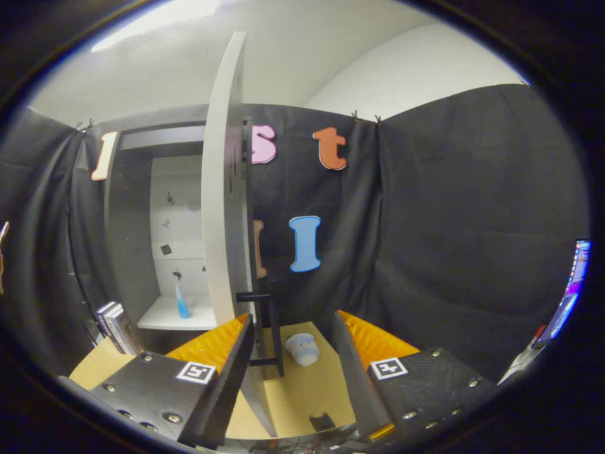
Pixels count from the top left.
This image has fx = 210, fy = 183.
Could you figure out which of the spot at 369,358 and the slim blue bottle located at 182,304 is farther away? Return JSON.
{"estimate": "slim blue bottle located at 182,304"}
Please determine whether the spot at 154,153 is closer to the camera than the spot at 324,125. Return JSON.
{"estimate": true}
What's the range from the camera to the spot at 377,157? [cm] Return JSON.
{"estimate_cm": 111.2}
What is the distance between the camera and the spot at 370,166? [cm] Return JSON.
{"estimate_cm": 109.9}
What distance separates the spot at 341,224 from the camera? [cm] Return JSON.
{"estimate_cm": 110.4}
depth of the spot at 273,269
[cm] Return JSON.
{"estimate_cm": 101.6}
